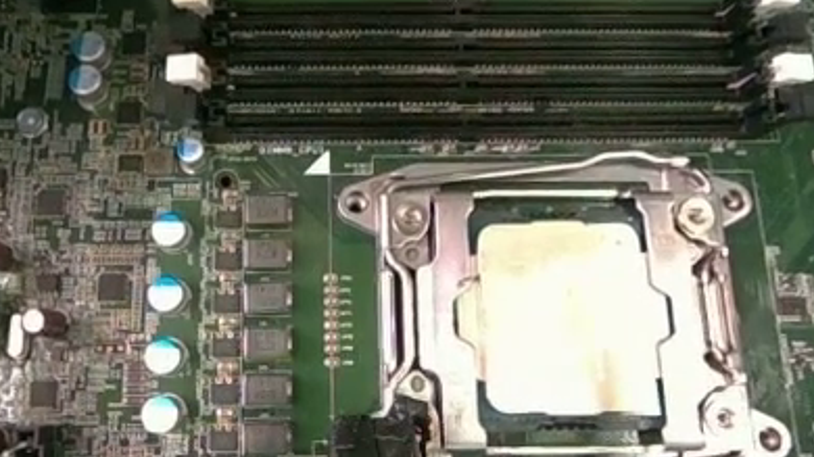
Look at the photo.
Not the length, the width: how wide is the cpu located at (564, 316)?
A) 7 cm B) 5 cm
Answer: B
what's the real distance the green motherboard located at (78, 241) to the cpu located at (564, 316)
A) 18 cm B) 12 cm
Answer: B
